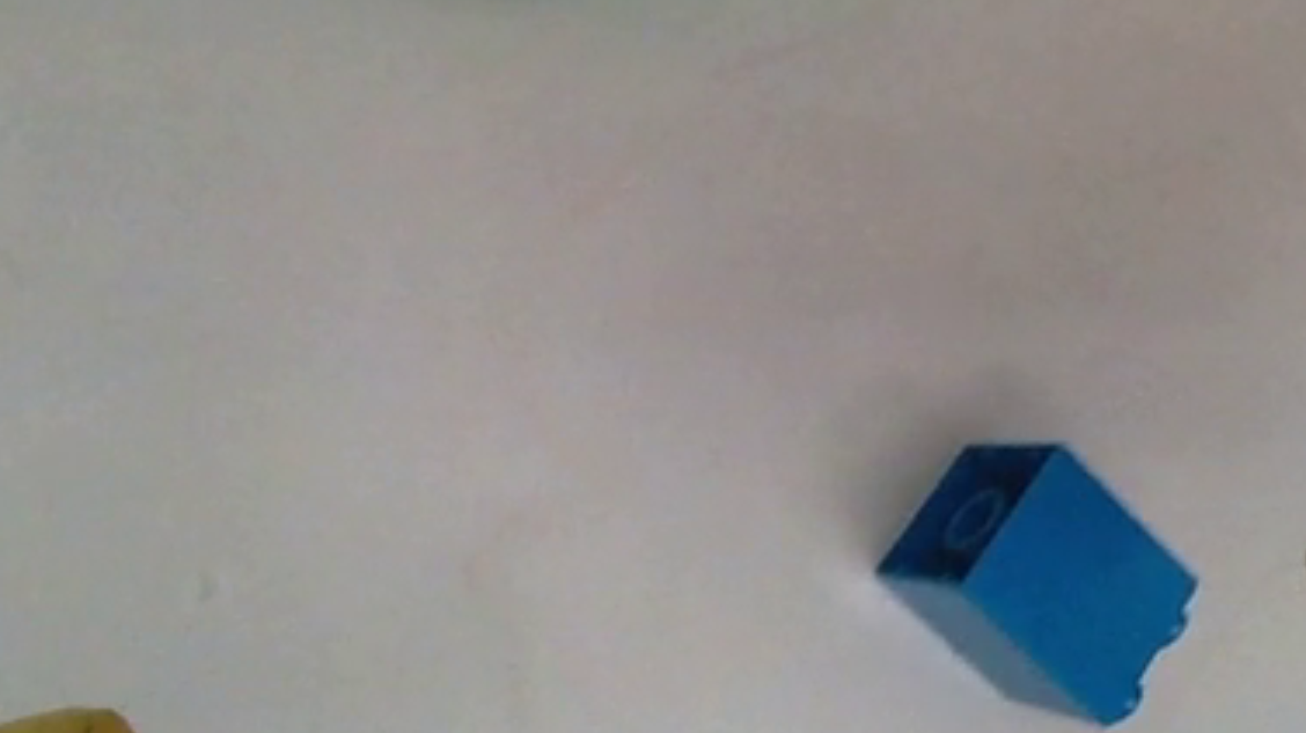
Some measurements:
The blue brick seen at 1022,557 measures 0.05 m across.
